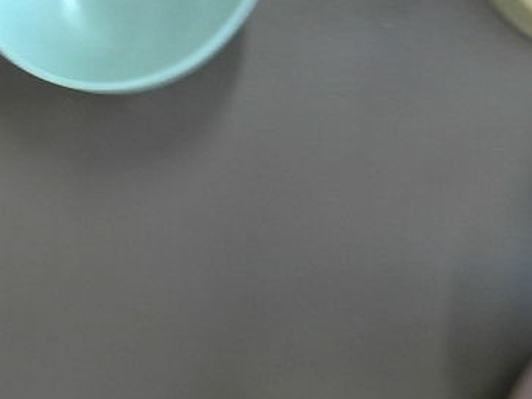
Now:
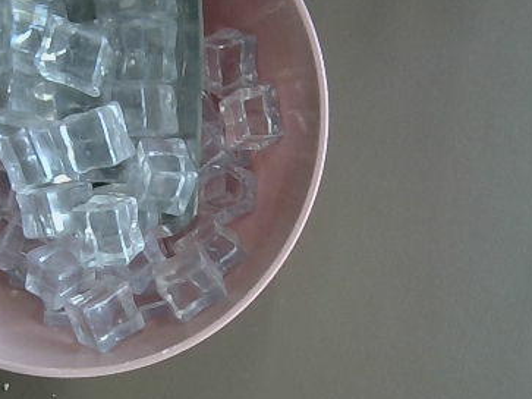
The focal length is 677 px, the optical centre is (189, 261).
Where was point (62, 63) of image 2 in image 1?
out of view
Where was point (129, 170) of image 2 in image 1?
out of view
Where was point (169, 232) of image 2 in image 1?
out of view
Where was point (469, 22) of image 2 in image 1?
out of view
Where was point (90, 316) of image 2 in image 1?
out of view
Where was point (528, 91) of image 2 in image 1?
out of view
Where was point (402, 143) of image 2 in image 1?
out of view
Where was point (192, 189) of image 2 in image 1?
out of view
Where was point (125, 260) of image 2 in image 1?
out of view
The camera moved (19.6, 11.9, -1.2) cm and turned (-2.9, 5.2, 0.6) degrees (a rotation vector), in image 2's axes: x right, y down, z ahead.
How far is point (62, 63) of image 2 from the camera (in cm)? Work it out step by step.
Same point in image 1: out of view, so can't triangulate
Depth by eye ≈ 26.1 cm
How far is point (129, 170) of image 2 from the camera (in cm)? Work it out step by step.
Same point in image 1: out of view, so can't triangulate
Depth by eye ≈ 26.9 cm
